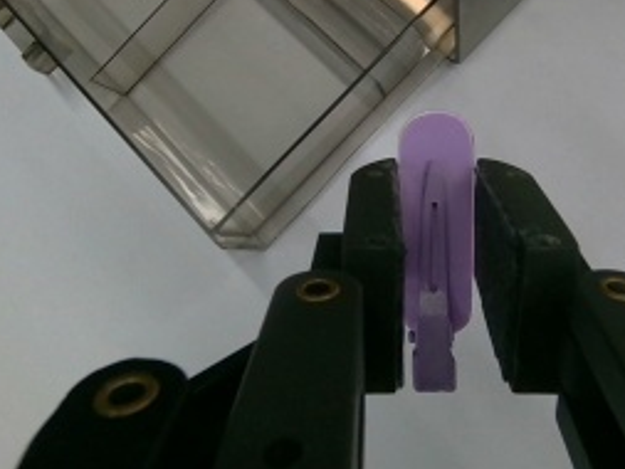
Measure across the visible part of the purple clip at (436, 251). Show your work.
Actual size ≈ 4.5 cm
Opposite edges: (436, 114), (436, 391)
Apparent size = 391 - 114 = 277 px
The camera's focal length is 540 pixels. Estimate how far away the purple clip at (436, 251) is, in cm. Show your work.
Distance = focal length · actual size / apparent size = 540 · 4.5 / 277 = 8.8 cm
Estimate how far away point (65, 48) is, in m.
0.181
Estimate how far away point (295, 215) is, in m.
0.178
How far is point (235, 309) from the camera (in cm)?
17.6
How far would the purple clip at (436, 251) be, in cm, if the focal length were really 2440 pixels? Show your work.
Distance = focal length · actual size / apparent size = 2440 · 4.5 / 277 = 39.6 cm
